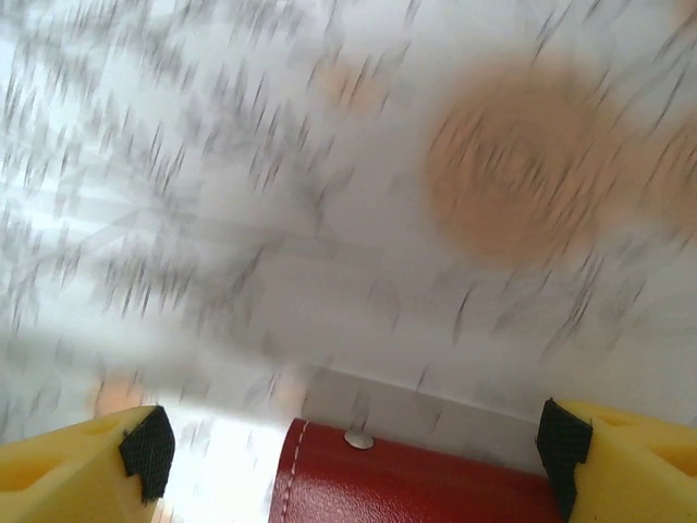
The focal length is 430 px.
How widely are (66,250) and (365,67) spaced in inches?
3.63

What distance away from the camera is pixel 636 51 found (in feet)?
0.293

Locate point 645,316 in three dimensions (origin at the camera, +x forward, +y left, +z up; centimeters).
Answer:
(9.3, -6.5, -1.2)

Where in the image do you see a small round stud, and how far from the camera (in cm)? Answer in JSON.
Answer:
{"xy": [358, 440], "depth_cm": 10.2}

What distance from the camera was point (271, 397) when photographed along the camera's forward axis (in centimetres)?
10.8

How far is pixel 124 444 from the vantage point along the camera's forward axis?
0.075 meters

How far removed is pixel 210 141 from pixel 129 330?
0.055 meters

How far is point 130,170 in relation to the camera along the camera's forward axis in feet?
0.360

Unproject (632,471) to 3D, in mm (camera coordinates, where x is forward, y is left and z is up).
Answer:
(66, -44, -33)

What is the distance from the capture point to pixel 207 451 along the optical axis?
11.2cm

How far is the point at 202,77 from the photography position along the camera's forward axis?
0.344 feet

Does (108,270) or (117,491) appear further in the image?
(108,270)

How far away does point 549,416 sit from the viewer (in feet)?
0.297

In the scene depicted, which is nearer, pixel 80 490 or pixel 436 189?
pixel 80 490

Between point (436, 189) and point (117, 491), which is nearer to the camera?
point (117, 491)

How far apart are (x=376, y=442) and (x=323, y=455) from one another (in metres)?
0.013

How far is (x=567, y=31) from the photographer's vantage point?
0.091 meters

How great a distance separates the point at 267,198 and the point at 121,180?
0.040 metres
